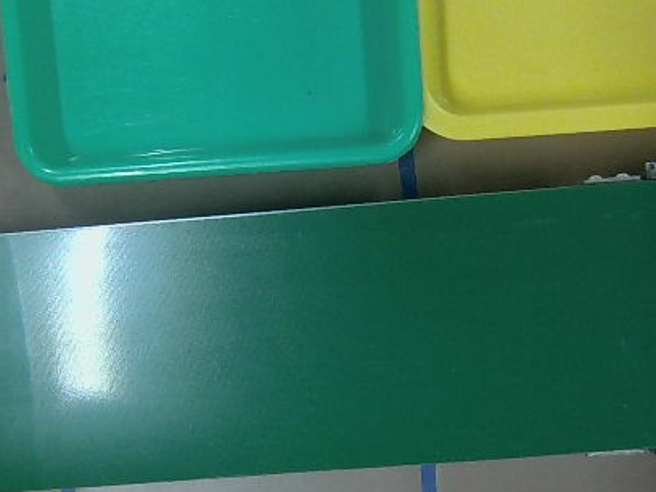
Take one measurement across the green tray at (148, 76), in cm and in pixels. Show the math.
True size ≈ 25.1 cm
Edge pixels: (8, 77), (420, 77)
Size in the image = 420 − 8 = 412 px
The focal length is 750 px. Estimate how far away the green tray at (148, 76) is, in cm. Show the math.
Distance = focal length × true size / size in the image = 750 × 25.1 / 412 = 45.7 cm
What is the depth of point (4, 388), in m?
0.432
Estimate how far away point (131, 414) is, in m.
0.432
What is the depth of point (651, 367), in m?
0.420
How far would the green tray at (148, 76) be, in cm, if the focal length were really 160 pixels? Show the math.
Distance = focal length × true size / size in the image = 160 × 25.1 / 412 = 9.7 cm
